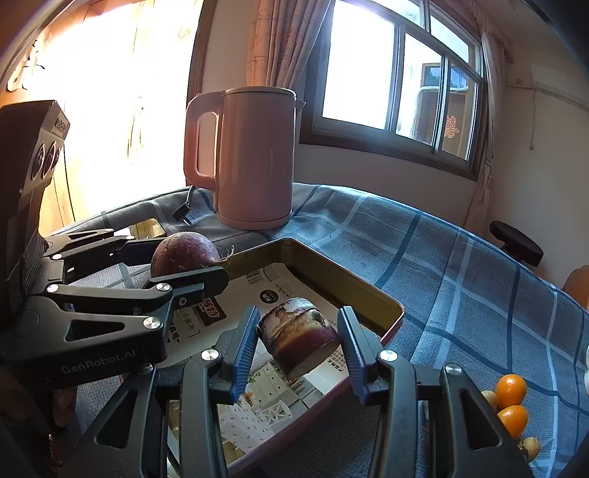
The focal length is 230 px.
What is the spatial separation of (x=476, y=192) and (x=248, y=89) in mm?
2308

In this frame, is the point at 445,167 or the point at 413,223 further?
the point at 445,167

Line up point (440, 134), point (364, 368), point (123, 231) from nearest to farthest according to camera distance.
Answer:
1. point (364, 368)
2. point (123, 231)
3. point (440, 134)

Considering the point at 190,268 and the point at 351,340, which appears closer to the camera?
the point at 351,340

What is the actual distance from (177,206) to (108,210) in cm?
14.6

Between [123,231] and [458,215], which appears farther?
[458,215]

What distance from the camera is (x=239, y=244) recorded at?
1.008ft

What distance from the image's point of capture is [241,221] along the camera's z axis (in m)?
0.354

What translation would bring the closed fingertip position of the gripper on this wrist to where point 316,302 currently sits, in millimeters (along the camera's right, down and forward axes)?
(18, 14, 96)

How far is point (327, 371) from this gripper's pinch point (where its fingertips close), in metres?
0.068

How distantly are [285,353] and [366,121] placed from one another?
1.425 metres

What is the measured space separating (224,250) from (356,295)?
0.586ft

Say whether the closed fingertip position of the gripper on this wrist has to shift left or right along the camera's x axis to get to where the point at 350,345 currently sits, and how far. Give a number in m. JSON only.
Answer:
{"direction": "right", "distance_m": 0.022}

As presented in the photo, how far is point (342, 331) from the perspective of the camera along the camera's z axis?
0.338 feet

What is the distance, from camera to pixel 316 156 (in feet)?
3.563

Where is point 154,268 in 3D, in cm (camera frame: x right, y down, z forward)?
(-9.0, 1.0, 12.3)

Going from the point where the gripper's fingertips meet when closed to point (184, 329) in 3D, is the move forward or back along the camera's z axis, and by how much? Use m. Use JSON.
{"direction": "forward", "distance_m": 0.044}

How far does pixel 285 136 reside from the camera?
1.049 ft

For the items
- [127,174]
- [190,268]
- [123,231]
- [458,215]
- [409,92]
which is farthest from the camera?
[458,215]

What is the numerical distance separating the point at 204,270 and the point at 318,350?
76 mm

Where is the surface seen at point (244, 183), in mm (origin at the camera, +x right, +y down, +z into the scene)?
(-81, -109, 334)

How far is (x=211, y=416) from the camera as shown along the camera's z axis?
0.050 meters

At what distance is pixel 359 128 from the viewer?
1.122 metres

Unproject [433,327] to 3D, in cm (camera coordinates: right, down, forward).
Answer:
(14.7, 8.0, 20.3)

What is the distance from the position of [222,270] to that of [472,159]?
7.771ft

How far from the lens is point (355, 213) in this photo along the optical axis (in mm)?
371

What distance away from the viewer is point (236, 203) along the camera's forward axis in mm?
347
